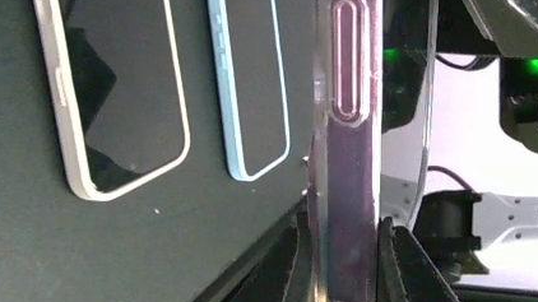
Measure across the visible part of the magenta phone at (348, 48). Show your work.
Real span ≈ 1.0 cm
Endpoints: (317, 48), (382, 49)
Span in the image = √((382 − 317)² + (49 − 48)²) = 65 px
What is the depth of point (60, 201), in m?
0.221
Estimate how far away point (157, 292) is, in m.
0.276
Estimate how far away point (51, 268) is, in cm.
21.5
